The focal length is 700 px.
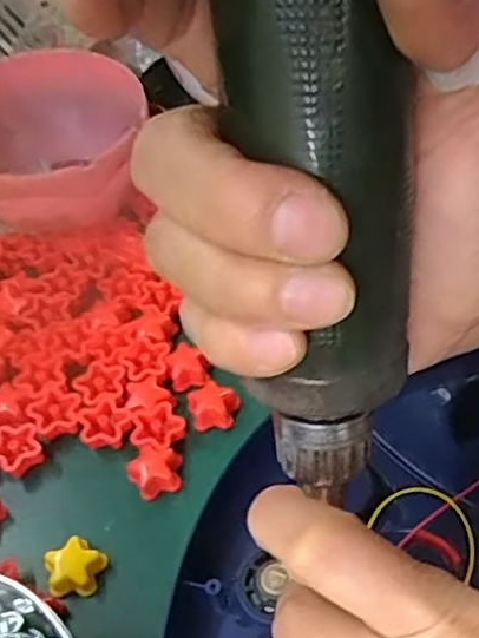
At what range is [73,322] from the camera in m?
0.389

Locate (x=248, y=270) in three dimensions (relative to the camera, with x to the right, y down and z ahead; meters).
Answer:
(0.002, -0.009, 0.140)

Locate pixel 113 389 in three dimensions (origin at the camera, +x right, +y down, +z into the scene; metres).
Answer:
(-0.063, 0.037, 0.362)

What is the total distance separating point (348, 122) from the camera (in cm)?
13.7

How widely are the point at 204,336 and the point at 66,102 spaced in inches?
14.38

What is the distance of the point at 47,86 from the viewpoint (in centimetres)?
47.2

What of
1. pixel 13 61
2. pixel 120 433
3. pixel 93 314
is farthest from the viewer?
pixel 13 61

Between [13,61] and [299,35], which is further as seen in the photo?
[13,61]

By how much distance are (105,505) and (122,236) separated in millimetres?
159

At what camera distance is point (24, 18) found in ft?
1.565

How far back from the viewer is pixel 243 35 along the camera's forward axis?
14.7 cm

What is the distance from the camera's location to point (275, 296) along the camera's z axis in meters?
0.141

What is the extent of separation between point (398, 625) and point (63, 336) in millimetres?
278

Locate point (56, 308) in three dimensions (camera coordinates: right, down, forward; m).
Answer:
(-0.099, -0.004, 0.401)

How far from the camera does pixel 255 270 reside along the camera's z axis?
140mm

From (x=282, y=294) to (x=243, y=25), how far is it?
5.3 centimetres

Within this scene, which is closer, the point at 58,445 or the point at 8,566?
the point at 8,566

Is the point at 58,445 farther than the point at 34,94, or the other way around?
the point at 34,94

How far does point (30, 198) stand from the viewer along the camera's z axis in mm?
393

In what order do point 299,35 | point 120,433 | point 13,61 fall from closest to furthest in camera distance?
point 299,35, point 120,433, point 13,61

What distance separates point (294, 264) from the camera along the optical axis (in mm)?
140

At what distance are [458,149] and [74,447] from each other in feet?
0.858

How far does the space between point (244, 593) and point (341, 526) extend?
0.126 meters
